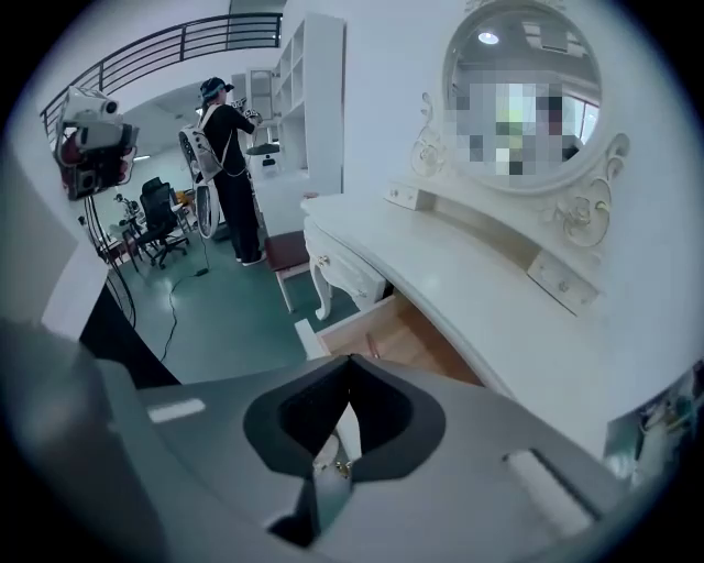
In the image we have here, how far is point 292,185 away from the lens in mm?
1064

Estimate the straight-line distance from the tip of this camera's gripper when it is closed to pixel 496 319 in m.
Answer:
0.287

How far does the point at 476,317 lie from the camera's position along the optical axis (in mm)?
235

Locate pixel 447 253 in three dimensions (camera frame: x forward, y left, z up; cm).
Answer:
(36.8, -23.4, 6.1)

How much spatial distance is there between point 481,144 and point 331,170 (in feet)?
3.420

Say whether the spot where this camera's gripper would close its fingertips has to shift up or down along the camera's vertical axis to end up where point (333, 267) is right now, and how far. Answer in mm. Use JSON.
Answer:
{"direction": "up", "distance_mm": 87}

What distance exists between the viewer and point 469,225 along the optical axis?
0.503 meters

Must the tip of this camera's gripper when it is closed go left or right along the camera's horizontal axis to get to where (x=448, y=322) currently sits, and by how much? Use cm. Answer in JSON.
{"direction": "right", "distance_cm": 15.9}

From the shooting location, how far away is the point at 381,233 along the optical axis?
16.91 inches

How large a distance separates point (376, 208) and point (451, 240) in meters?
0.283

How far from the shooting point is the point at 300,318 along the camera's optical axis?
1.196 m

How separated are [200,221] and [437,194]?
1.911m

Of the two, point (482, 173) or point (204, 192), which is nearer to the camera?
point (482, 173)

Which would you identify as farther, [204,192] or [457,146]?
[204,192]

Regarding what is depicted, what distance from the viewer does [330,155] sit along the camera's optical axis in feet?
3.501

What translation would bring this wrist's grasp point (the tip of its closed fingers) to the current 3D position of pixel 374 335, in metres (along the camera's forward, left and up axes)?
(0.262, -0.062, -0.079)

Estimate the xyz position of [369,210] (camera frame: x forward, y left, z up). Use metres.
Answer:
(0.552, -0.064, 0.237)

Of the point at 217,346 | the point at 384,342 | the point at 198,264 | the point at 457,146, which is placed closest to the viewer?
the point at 384,342

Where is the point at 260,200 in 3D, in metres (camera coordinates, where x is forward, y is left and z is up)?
(1.025, 0.634, 0.549)

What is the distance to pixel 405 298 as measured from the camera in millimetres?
371

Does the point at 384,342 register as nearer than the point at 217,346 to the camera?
Yes

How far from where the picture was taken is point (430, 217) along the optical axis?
53.3cm

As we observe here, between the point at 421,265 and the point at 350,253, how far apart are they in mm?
177

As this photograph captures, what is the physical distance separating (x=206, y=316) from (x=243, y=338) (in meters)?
0.498

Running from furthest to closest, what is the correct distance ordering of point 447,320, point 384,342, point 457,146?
point 457,146 → point 384,342 → point 447,320

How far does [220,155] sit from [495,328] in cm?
182.3

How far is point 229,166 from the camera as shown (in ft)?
3.431
